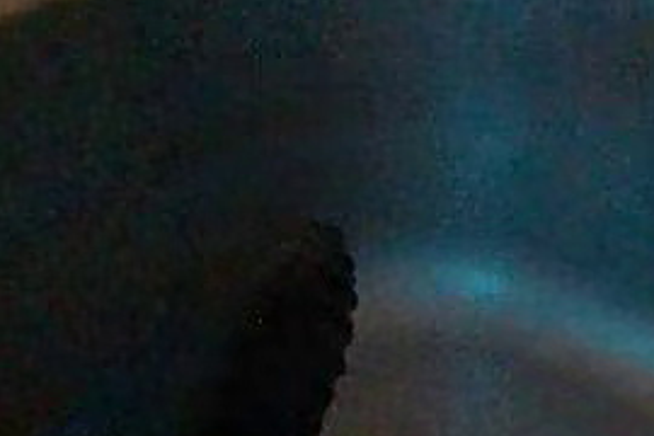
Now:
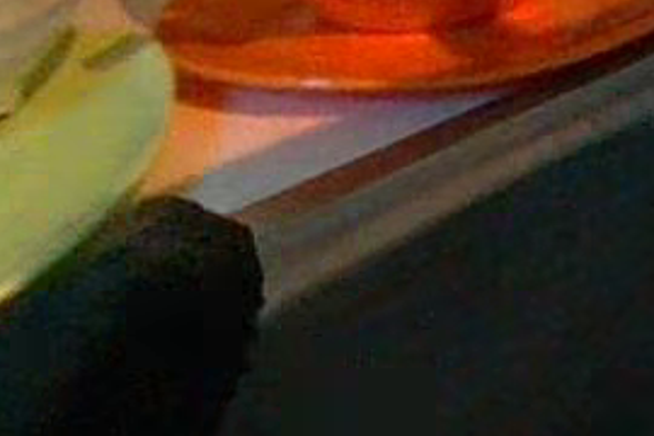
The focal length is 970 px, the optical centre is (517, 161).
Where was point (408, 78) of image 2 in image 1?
out of view
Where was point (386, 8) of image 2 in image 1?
out of view
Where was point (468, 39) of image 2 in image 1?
out of view
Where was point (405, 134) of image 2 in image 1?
out of view
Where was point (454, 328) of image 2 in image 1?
out of view
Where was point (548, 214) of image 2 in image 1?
out of view
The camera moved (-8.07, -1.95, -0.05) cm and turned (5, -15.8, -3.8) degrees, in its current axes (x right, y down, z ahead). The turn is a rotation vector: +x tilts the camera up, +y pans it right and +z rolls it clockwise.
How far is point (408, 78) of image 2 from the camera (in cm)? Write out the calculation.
Same point in image 1: out of view, so can't triangulate
Estimated depth ≈ 33.8 cm
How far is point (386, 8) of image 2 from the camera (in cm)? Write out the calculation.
Same point in image 1: out of view, so can't triangulate
Estimated depth ≈ 37.1 cm
